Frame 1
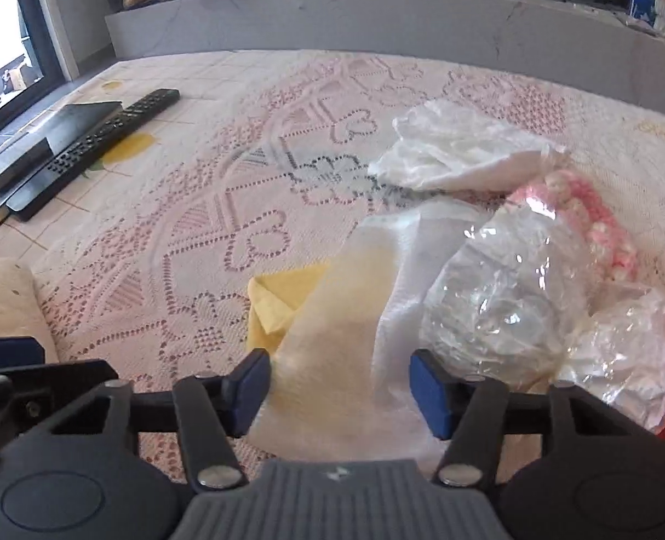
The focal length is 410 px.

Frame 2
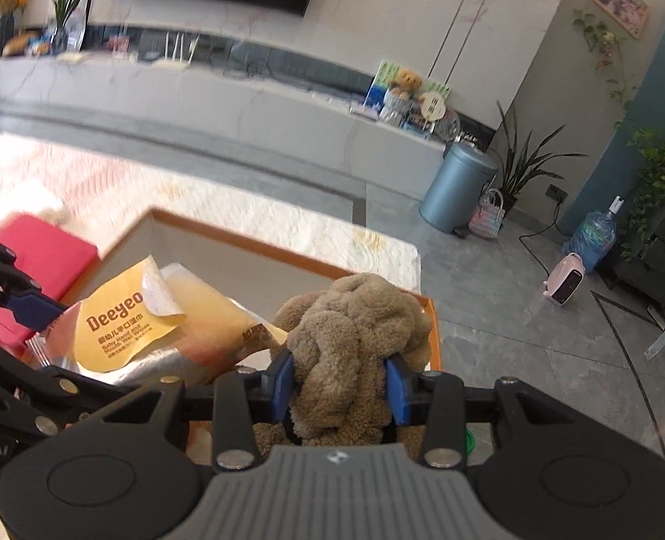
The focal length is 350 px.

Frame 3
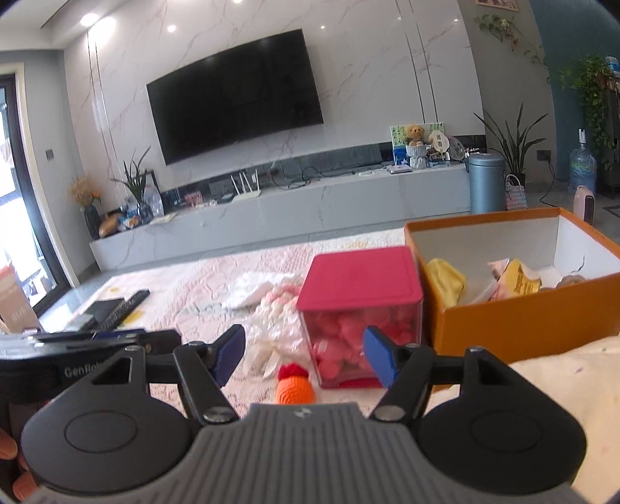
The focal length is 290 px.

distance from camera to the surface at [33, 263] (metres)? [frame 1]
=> Roughly 0.248 meters from the viewpoint.
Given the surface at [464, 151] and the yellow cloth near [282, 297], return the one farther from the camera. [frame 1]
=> The surface at [464, 151], I'd say.
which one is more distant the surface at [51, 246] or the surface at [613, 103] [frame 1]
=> The surface at [613, 103] is further.
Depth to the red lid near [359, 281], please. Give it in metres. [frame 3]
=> 0.282 meters from the camera.
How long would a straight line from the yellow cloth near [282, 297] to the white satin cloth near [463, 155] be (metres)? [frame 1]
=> Looks like 0.134 meters.
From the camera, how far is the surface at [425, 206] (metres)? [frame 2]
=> Depth: 1.611 meters.
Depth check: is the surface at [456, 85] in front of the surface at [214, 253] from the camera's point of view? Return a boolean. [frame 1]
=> False
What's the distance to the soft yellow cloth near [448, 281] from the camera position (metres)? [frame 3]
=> 0.320 meters from the camera.
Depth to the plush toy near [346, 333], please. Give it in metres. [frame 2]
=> 0.130 meters.
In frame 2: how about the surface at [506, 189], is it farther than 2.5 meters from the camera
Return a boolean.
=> False
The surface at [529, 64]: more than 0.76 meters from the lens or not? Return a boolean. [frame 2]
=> True
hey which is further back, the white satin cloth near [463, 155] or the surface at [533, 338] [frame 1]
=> The white satin cloth near [463, 155], I'd say.
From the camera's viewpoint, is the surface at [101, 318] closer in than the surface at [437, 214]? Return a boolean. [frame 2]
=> True
